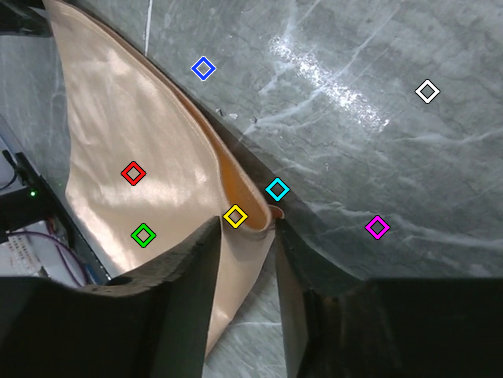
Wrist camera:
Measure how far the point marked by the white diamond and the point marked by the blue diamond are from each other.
Approx. 0.107 m.
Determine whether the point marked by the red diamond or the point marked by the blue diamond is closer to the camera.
The point marked by the blue diamond.
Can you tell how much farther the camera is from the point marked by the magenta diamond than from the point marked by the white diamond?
Approx. 0.029 m.
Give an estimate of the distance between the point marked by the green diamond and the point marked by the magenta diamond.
Approx. 0.215 m.
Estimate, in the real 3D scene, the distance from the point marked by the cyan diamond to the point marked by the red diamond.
Approx. 0.147 m.
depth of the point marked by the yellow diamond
Approx. 0.157 m.
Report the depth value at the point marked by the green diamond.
Approx. 0.275 m.
